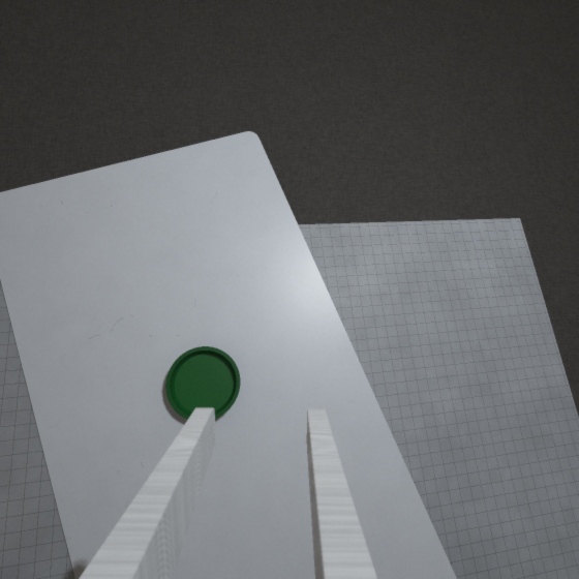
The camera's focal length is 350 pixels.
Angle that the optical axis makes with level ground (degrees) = 72 deg
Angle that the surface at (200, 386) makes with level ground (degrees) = 0 deg
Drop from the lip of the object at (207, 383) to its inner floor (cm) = 0.9 centimeters
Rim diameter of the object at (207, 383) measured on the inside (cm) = 6.4 centimeters
